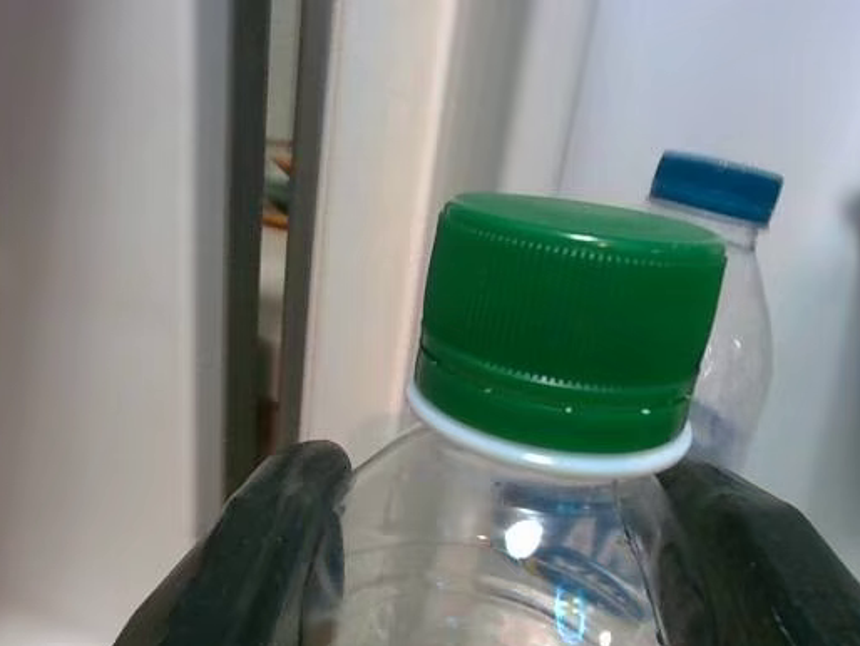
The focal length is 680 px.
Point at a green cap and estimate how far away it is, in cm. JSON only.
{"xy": [568, 310], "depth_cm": 6.3}
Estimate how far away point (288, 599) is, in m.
0.07
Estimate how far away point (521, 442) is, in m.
0.07
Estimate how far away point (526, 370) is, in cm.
6.7
